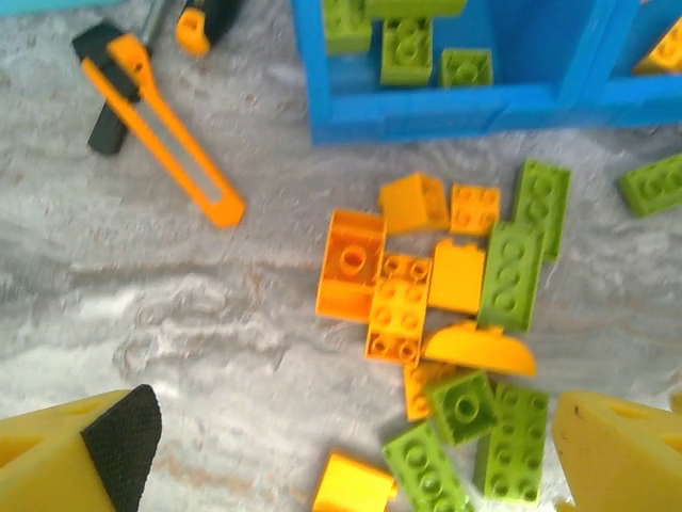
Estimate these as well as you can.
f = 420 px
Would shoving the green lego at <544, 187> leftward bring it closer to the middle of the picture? yes
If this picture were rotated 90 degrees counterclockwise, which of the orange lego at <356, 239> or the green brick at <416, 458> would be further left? the orange lego
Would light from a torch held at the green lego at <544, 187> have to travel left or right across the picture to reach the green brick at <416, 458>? left
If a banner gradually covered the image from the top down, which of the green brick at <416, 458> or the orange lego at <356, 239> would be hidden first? the orange lego
